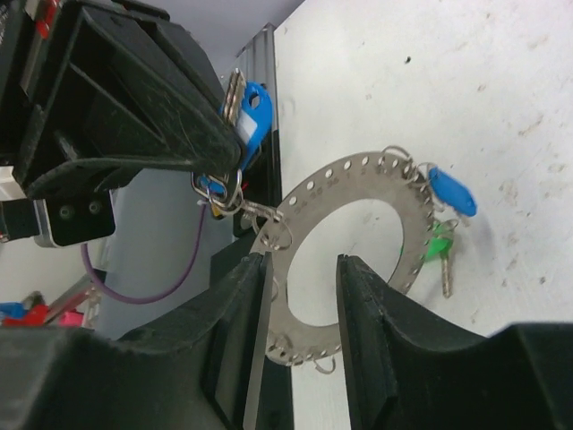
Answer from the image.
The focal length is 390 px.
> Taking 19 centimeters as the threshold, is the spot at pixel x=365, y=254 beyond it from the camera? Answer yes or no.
yes
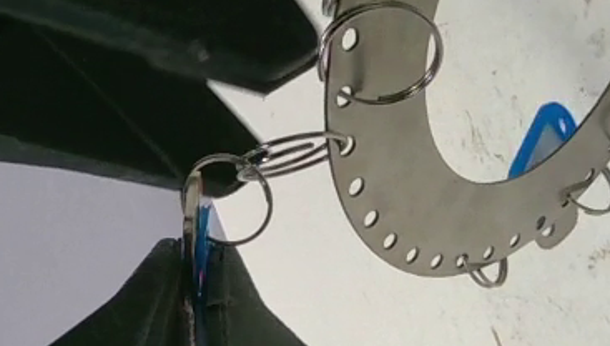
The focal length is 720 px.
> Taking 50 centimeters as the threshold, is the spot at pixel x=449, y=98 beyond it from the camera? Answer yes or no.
no
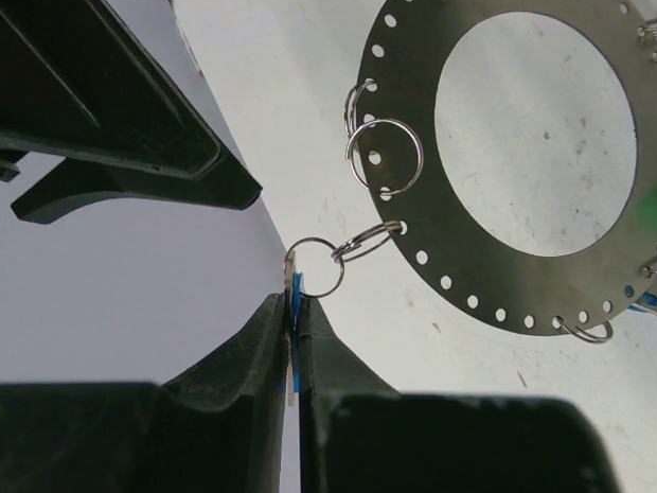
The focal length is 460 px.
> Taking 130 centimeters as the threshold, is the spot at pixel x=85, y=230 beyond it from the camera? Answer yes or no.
no
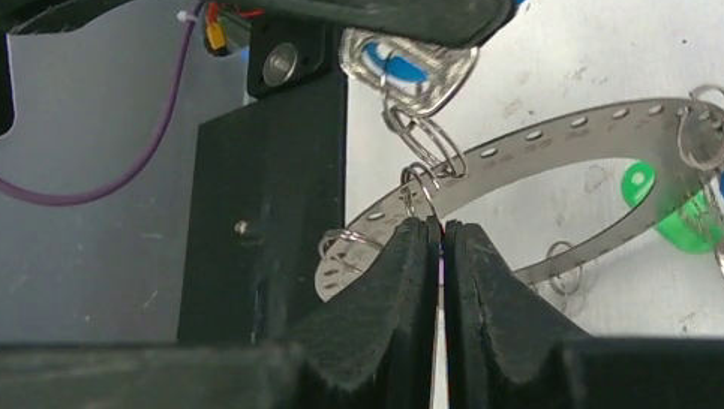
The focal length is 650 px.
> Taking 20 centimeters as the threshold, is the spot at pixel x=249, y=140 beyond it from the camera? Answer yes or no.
yes
